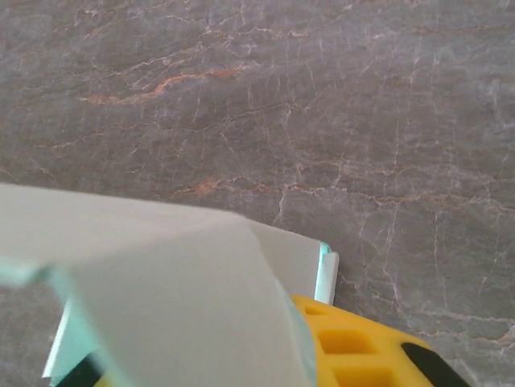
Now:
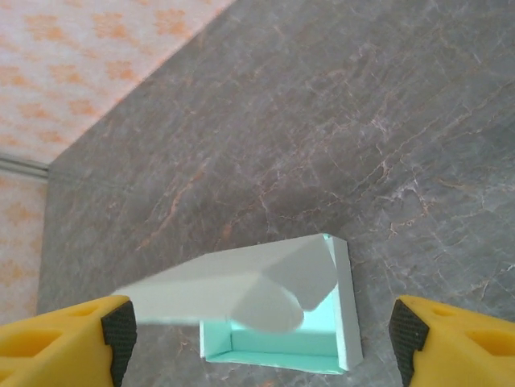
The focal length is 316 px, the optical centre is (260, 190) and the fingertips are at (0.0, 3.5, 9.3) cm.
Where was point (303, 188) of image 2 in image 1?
[357, 236]
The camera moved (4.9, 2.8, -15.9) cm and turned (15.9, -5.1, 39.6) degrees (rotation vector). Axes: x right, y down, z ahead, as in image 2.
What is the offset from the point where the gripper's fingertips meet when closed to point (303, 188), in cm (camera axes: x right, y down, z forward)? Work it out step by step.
Match in image 1: (357, 236)
Lens distortion: small
With the camera's turn undone = (357, 236) rotated by (-15.9, 5.1, -39.6) degrees = (431, 236)
Parallax in x = 431 − 303 = 128 px
Pixels from centre = 431 − 260 = 171 px
Depth = (focal length × move right − pixels from centre × move ahead) ÷ parallax = (316 × 4.9 − 171 × (-15.9)) ÷ 128 = (1548.4 − (-2718.9)) ÷ 128 = 4267.3 ÷ 128 = 33.3 cm
Right of the camera = (x − centre x) × depth ÷ focal length = (303 − 260) × 33.3 ÷ 316 = 4.5 cm
Down from the camera = (y − centre y) × depth ÷ focal length = (188 − 190) × 33.3 ÷ 316 = -0.2 cm
From the fingertips = (right, down, depth) − fingertips = (4.5, -0.2, 33.3) − (0.0, 3.5, 9.3) = (4.5, -3.7, 24.0) cm
Is that point where the fingertips would close? no
